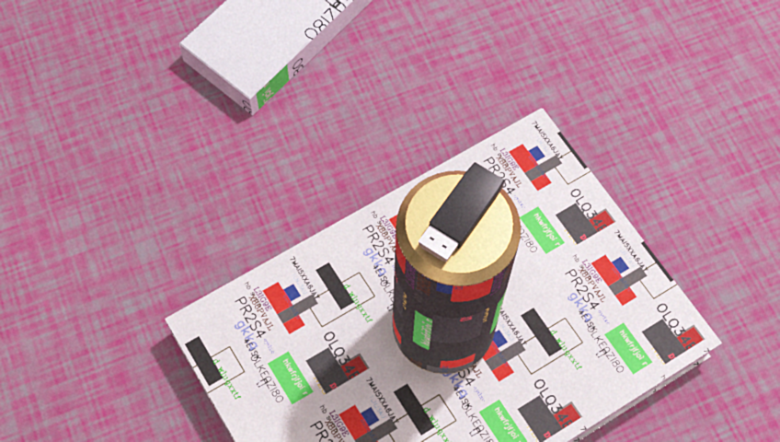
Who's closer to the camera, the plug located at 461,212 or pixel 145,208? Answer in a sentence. Pretty sure it's the plug located at 461,212.
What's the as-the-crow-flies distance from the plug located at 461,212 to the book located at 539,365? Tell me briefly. About 0.152 m apart.
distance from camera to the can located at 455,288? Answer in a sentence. I'd estimate 0.508 m.
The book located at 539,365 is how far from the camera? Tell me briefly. Estimated at 0.626 m.
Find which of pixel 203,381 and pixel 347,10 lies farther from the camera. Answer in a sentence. Pixel 347,10 is more distant.
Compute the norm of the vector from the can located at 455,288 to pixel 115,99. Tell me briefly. roughly 0.296 m
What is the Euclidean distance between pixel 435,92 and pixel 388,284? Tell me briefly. Close to 0.136 m.
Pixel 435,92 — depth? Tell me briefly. 0.718 m.
